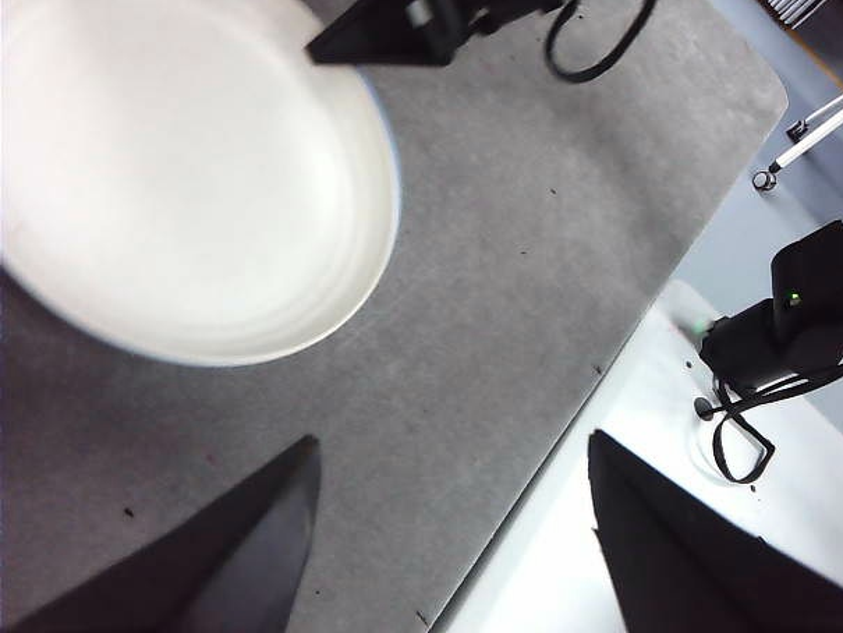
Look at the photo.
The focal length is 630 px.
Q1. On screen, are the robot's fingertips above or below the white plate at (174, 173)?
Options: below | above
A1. below

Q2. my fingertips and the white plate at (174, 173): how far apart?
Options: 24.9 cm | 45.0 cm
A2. 24.9 cm

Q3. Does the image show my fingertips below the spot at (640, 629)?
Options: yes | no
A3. no

